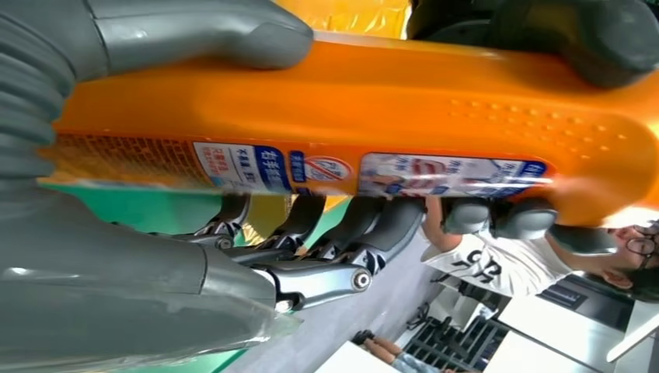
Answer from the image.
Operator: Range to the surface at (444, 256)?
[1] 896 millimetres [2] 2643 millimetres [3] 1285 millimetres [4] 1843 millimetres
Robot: [1] 896 millimetres
